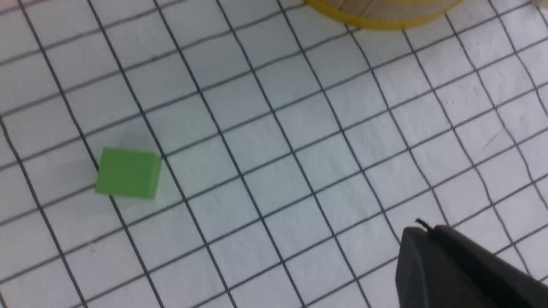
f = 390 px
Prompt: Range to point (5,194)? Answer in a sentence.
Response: The estimated depth of point (5,194) from the camera is 284 mm.

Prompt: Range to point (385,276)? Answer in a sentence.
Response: The estimated depth of point (385,276) from the camera is 319 mm.

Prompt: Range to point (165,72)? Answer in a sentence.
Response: The estimated depth of point (165,72) from the camera is 315 mm.

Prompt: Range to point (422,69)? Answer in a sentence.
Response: The estimated depth of point (422,69) from the camera is 351 mm.

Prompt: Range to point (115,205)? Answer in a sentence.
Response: The estimated depth of point (115,205) from the camera is 295 mm.

